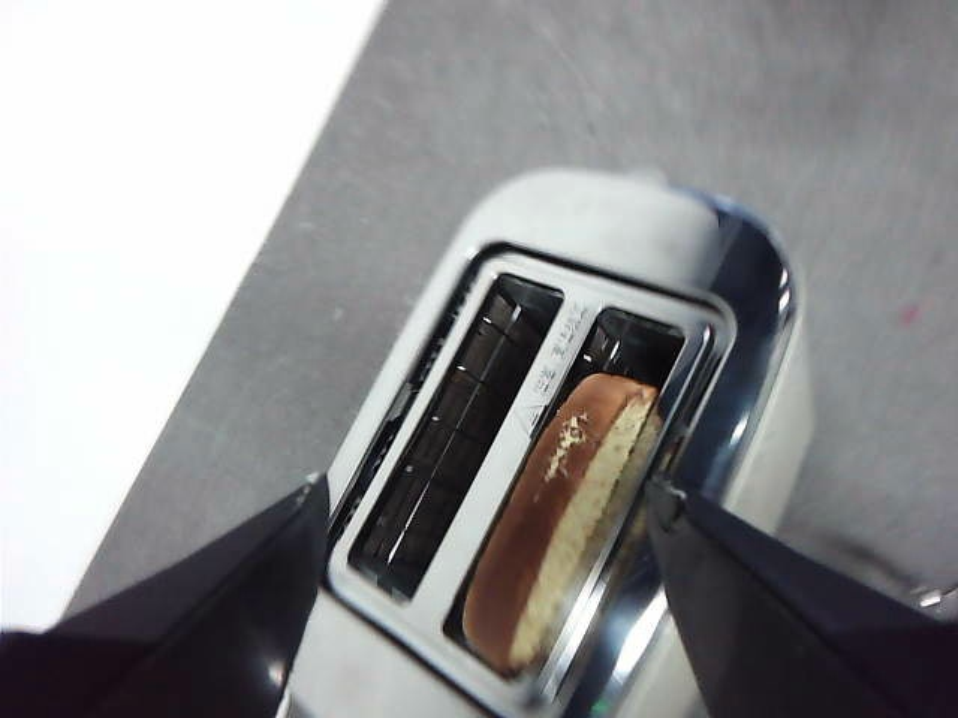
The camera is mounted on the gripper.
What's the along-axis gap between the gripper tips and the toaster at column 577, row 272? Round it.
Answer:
0.16 m
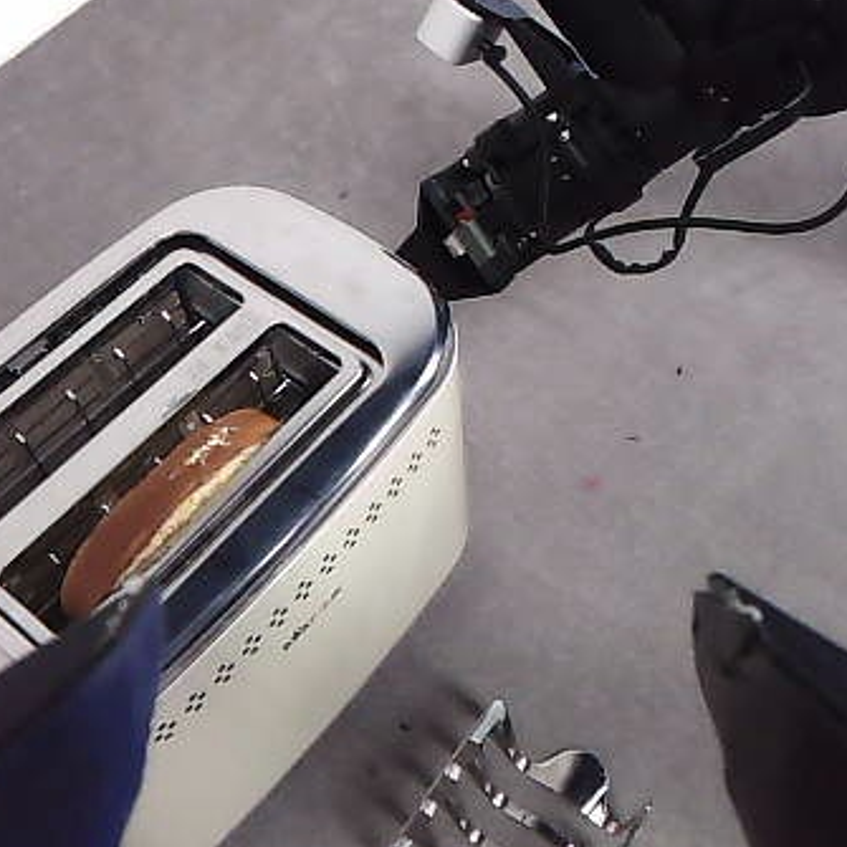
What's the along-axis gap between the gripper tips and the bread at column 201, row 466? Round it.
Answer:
0.26 m
